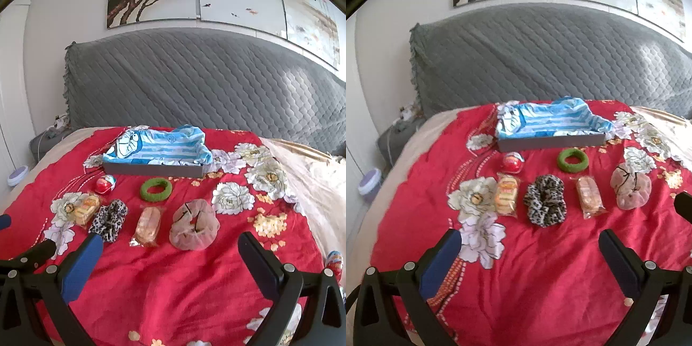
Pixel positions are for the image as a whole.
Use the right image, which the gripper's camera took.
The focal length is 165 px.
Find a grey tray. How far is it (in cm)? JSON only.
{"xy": [551, 141], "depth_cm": 42.5}
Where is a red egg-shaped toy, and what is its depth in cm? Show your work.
Location: (512, 162)
Endpoints: (502, 161), (523, 164)
Apparent size = √((523 − 502)² + (164 − 161)²) = 21 px
Physical size ≈ 4.8 cm
Distance = focal length × physical size ÷ apparent size = 165 × 4.8 ÷ 21 = 37.7 cm
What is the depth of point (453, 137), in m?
0.485
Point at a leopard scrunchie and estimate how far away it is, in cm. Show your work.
Location: (546, 199)
Endpoints: (524, 203), (563, 198)
Apparent size = √((563 − 524)² + (203 − 198)²) = 39 px
Physical size ≈ 7.4 cm
Distance = focal length × physical size ÷ apparent size = 165 × 7.4 ÷ 39 = 31.3 cm
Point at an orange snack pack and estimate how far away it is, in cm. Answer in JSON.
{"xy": [590, 196], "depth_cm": 28.6}
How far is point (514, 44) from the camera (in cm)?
58.1
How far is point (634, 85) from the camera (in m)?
0.686
